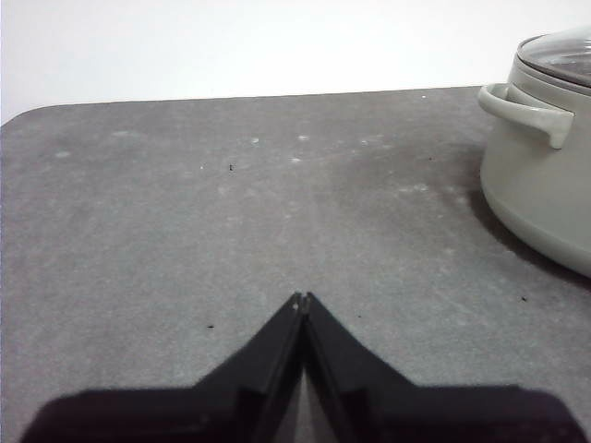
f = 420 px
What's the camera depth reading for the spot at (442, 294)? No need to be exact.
Approx. 31 cm

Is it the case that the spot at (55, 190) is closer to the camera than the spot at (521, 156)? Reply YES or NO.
NO

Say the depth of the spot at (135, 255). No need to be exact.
Approx. 35 cm

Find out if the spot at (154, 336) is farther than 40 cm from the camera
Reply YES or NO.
NO

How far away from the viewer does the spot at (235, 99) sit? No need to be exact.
Approx. 71 cm

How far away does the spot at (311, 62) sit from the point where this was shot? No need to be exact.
Approx. 71 cm

